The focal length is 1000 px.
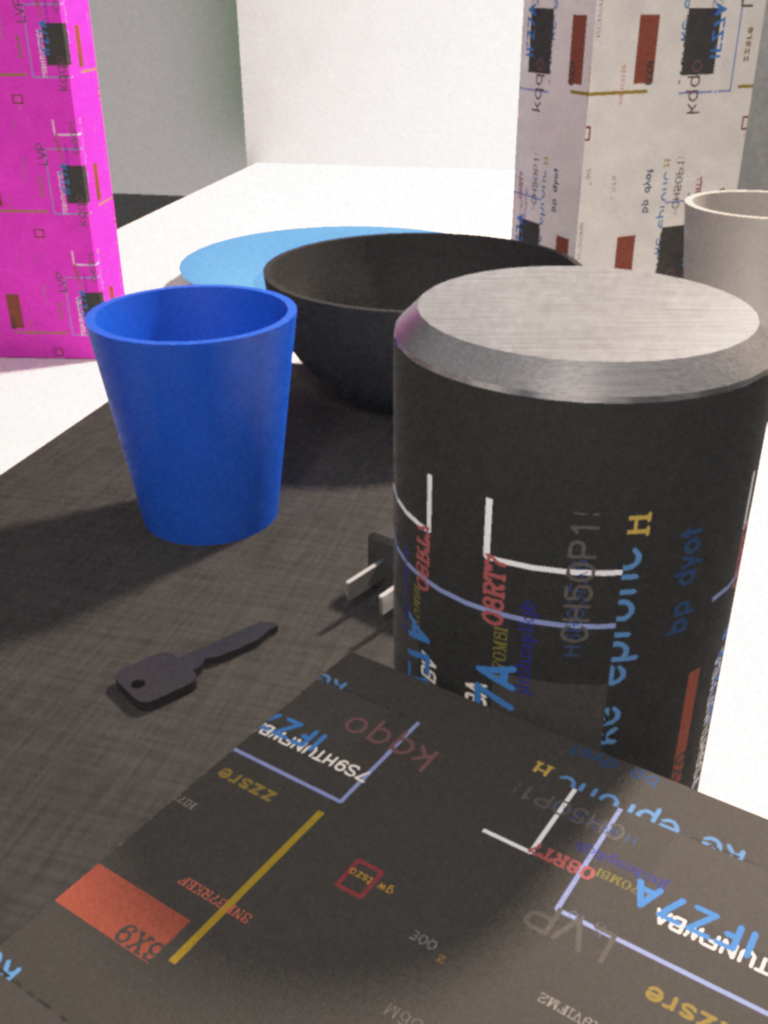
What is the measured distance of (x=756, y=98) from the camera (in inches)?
152.03

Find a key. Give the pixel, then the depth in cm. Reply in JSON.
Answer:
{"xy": [180, 673], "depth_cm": 27.6}

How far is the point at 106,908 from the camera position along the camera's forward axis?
0.14 metres

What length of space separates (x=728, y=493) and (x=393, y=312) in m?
0.24

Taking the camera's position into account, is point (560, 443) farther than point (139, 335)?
No

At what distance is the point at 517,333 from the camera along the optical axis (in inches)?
6.31

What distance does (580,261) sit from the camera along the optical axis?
49.4cm

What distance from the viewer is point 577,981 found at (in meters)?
0.13

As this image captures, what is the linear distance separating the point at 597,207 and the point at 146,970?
43.3cm

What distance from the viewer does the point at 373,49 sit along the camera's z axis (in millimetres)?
1038

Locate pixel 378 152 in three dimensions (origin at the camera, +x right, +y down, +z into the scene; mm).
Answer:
(-6, -391, 1085)

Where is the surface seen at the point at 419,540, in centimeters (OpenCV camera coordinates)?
(0.6, 0.5, 17.6)

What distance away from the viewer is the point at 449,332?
161mm

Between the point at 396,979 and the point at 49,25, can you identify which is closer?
the point at 396,979

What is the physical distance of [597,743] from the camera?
0.18 meters

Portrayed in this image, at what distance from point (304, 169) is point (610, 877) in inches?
40.62

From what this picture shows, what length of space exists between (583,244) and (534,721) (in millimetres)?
364

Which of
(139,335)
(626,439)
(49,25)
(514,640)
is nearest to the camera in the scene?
(626,439)
